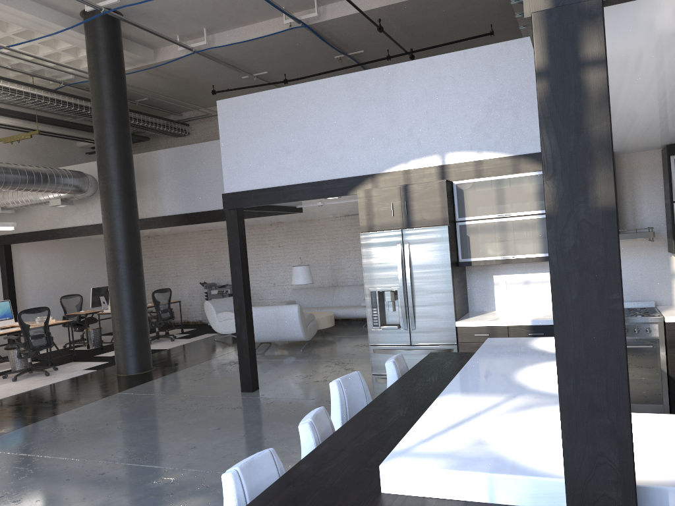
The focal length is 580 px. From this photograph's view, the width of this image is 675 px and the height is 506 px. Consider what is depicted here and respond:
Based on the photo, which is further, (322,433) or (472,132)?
(472,132)

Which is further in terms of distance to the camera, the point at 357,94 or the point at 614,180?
the point at 357,94

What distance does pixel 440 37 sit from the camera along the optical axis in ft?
34.0

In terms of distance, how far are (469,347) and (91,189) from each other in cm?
703

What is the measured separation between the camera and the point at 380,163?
20.3 feet

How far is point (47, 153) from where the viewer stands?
506 inches

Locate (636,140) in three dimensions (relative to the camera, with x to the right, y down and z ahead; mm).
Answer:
(2280, -931, 4459)

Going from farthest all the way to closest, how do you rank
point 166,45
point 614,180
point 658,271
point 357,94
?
point 166,45
point 357,94
point 658,271
point 614,180

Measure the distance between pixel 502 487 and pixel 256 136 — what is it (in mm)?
5647

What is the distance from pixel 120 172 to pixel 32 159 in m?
5.14

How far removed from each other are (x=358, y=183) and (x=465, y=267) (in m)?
1.44

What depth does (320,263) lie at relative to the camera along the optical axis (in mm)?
13033

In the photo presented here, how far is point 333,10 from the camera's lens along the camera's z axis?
9.08 m

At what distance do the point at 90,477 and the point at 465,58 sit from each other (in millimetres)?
5057

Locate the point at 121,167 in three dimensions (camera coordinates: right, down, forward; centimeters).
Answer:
(-321, -140, 869)

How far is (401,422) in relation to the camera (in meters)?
2.58

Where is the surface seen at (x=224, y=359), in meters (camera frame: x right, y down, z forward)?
(-1.81, 1.56, 9.33)

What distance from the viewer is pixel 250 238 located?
1370 centimetres

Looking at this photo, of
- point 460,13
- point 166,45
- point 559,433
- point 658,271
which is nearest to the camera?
point 559,433

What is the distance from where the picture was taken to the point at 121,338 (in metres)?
8.71

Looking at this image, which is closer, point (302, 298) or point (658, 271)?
point (658, 271)

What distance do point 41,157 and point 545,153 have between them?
13.4 metres

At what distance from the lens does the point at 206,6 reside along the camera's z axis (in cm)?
881
